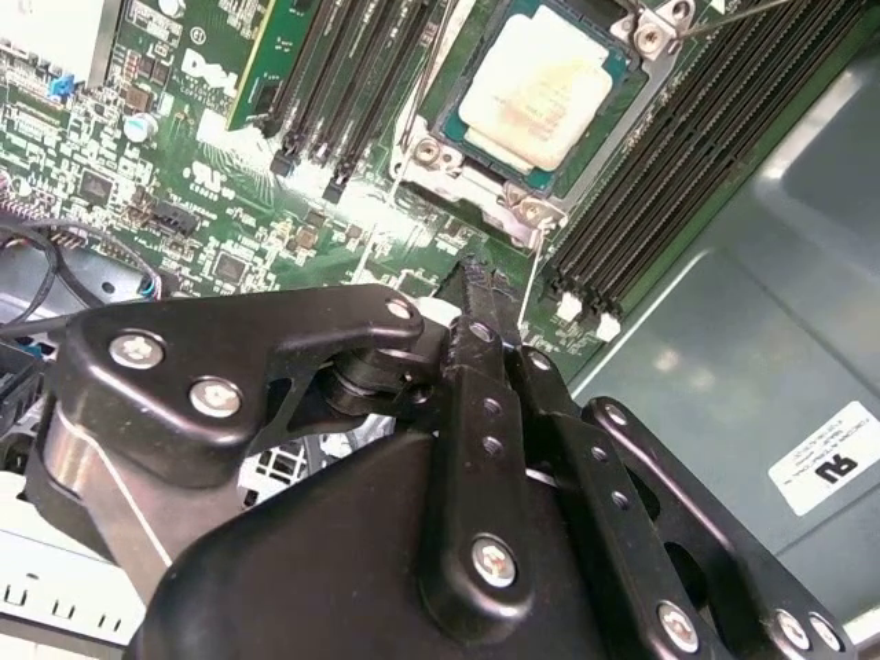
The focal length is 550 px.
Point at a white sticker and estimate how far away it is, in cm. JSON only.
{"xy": [842, 450], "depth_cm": 13.8}
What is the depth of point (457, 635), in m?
0.058
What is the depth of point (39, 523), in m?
0.202
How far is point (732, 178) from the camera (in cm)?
21.0
